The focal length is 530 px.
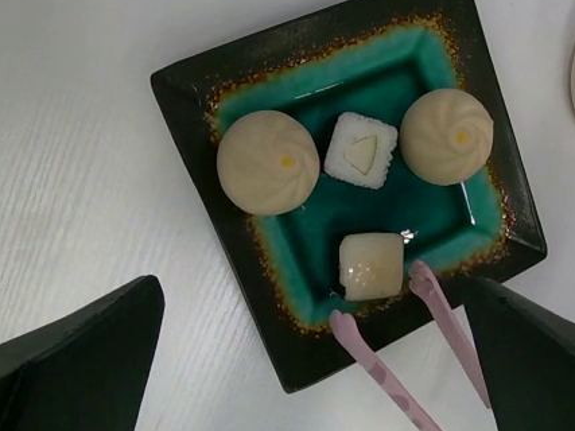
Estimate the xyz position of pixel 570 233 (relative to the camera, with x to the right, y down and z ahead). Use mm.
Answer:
(218, 14, 388)

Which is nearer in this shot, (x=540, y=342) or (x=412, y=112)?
(x=540, y=342)

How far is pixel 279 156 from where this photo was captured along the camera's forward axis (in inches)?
11.04

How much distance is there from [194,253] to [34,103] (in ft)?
0.396

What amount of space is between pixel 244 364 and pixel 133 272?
9.1 cm

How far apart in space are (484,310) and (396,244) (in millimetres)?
186

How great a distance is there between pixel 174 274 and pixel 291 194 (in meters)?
0.091

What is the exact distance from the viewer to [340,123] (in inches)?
11.88

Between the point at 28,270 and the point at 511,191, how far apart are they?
1.000 feet

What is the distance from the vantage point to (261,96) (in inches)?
12.12

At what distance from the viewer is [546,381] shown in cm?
9.6

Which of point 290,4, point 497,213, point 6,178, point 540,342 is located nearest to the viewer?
point 540,342

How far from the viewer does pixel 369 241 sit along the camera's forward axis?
315 millimetres

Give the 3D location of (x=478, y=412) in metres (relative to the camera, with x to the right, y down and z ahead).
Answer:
(0.146, 0.151, 0.388)

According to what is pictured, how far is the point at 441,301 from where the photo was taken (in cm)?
33.3

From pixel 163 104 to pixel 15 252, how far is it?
11.7 cm

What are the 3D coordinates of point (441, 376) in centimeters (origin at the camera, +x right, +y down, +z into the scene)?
(11.3, 11.8, 37.6)

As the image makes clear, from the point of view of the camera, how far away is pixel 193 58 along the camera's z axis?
0.288m

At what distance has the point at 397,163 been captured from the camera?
339mm

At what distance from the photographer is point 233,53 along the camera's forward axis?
294 mm

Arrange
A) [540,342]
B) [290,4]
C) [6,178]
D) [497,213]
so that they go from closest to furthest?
[540,342]
[6,178]
[290,4]
[497,213]

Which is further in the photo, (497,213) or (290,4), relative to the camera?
(497,213)

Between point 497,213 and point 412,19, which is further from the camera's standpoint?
point 497,213
